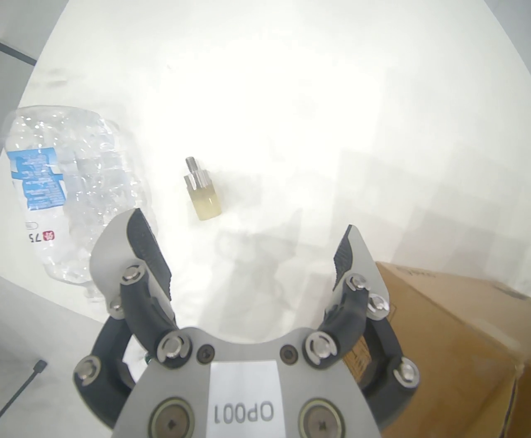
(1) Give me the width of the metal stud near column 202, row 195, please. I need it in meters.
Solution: Something like 0.025 meters.
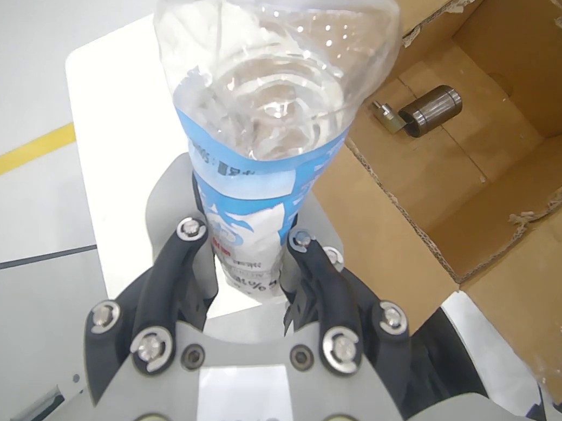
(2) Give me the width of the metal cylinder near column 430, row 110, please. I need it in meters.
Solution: Something like 0.049 meters.
